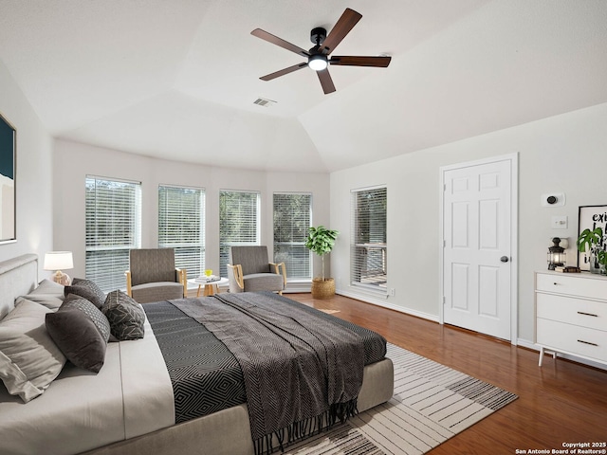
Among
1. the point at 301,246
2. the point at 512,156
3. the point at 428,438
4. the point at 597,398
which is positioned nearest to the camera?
the point at 428,438

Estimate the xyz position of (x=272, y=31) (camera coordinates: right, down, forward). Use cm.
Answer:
(-27, -172, 278)

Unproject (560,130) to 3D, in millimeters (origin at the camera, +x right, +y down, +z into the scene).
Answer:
(2721, -1031, 3350)

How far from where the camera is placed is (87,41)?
89.9 inches

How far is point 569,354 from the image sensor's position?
317 centimetres

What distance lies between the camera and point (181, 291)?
4578 millimetres

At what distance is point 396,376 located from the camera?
2857 millimetres

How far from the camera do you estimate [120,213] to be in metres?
5.11

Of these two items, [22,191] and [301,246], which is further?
[301,246]

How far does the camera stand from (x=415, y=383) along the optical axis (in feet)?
8.97

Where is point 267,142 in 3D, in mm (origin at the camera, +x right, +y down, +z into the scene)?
(-644, -1537, 5719)

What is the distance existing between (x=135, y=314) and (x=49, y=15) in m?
2.01

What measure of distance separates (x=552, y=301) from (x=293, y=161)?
15.1ft

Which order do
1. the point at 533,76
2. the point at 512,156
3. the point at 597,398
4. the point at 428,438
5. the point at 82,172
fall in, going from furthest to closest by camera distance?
the point at 82,172, the point at 512,156, the point at 533,76, the point at 597,398, the point at 428,438

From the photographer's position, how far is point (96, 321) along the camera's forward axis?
1988mm

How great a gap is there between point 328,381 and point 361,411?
19.0 inches

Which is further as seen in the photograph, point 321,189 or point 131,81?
point 321,189

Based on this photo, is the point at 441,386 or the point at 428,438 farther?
the point at 441,386

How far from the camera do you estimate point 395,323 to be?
4.49m

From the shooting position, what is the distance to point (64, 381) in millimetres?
1609

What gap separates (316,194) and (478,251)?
3.42 metres

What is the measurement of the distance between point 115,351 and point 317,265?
488 cm

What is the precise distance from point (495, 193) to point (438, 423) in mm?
2854
